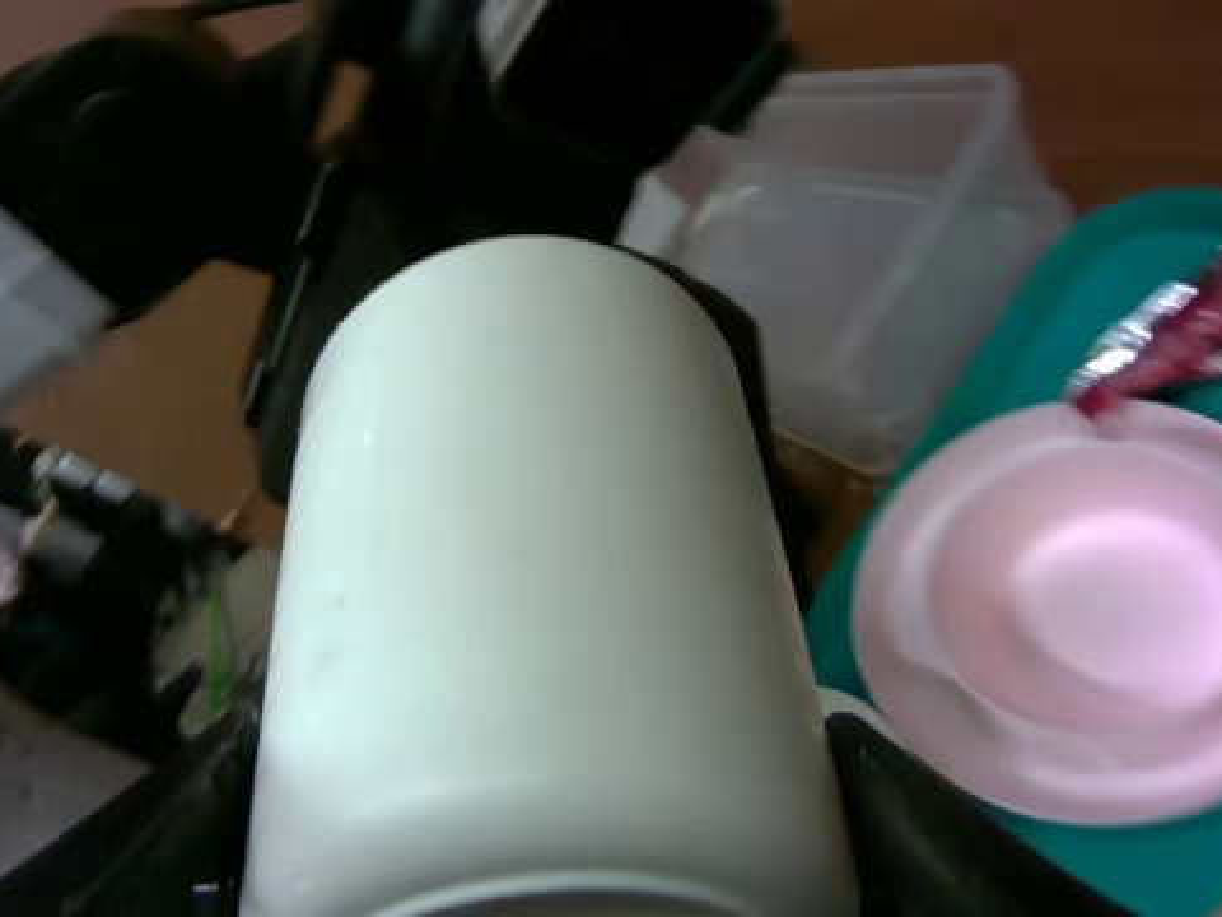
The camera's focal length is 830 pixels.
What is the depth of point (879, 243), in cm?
54.5
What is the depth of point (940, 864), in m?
0.065
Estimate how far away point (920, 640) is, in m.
0.387
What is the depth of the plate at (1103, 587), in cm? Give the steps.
Physical size ≈ 17.0 cm
Opposite edges: (1104, 426), (1104, 824)
Apparent size = 824 − 426 = 398 px
Depth = focal length × physical size / apparent size = 830 × 17.0 / 398 = 35.5 cm
